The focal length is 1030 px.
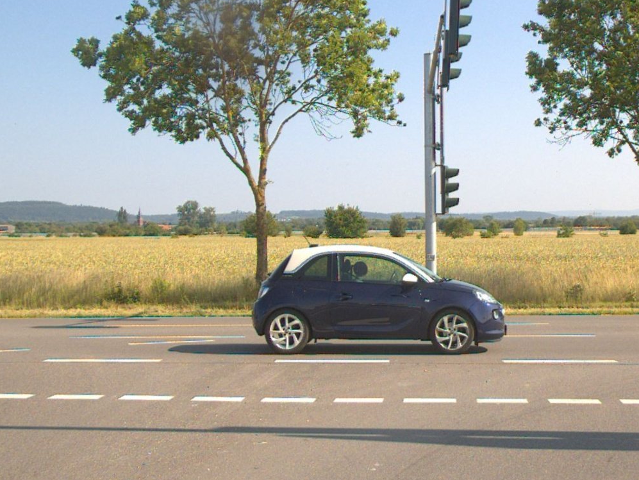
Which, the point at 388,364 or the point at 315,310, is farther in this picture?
the point at 315,310

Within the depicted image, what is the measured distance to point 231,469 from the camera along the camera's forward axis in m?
7.08

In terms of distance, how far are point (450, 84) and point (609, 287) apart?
49.7 feet

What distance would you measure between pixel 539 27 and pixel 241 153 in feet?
34.5

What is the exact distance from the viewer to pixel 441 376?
1179cm

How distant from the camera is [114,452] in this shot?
25.1 ft

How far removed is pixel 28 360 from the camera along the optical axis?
14.0 meters

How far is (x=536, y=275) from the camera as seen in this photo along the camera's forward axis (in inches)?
1461

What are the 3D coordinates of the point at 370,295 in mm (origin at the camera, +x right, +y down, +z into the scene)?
(713, 736, 14471)

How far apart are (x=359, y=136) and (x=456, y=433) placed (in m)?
27.9

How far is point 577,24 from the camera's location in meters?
35.7

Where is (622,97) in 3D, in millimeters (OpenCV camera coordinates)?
(9104, -4094, 30546)

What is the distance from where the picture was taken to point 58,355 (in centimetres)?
1473

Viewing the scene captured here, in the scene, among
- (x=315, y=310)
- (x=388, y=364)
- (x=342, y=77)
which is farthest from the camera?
(x=342, y=77)

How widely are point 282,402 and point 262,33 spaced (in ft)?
76.4

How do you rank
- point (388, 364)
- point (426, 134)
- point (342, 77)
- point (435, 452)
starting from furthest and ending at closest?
point (342, 77), point (426, 134), point (388, 364), point (435, 452)

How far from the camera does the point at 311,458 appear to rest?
734cm

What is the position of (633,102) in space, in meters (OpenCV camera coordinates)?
(10.24, -4.29, 33.05)

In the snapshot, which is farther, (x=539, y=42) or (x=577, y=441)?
(x=539, y=42)

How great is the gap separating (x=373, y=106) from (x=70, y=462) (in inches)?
1111

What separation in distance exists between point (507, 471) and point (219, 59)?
27.5 metres

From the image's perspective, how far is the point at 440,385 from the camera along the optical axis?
10.9 metres

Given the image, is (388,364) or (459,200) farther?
(459,200)
